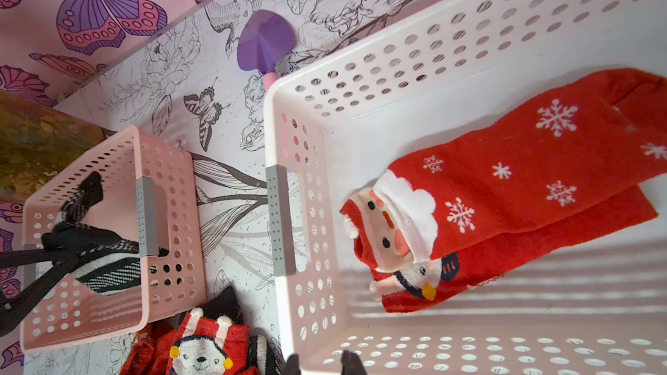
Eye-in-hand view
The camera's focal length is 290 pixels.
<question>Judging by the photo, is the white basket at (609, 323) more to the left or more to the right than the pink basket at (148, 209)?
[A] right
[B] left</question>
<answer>[A]</answer>
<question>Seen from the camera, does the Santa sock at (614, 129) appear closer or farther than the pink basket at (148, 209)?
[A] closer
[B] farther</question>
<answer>[A]</answer>
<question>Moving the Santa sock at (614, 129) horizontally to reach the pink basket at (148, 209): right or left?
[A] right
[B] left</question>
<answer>[B]</answer>
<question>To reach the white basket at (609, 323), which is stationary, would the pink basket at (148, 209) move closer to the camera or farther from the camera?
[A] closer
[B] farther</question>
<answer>[A]</answer>
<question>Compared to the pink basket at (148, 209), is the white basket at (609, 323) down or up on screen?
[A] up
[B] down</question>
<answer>[B]</answer>
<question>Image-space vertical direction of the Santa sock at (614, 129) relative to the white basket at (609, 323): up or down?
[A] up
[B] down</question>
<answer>[A]</answer>
